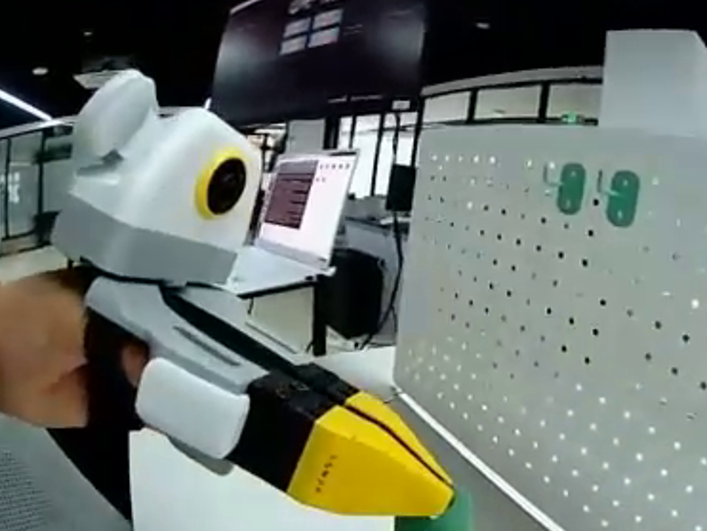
(1) Of the white pegboard mounting plate at x=706, y=394 and the point at x=494, y=134, which has the smaller depth? Tell me briefly.
Solution: Closer: the white pegboard mounting plate at x=706, y=394
(2) How far does the point at x=191, y=185 lie from the point of view of this shot? In inches, please. Tell me briefly.
Solution: Close to 5.2 inches.
(3) Tell me which of the point at x=618, y=90 and the point at x=223, y=170 sits nearer to the lens. Tell me briefly.
Solution: Closer: the point at x=223, y=170
(4) How far apart are the point at x=223, y=170 and the white pegboard mounting plate at x=706, y=394 in real space, point to point? In inches, please. Tell me briefly.
Solution: ~12.2 inches
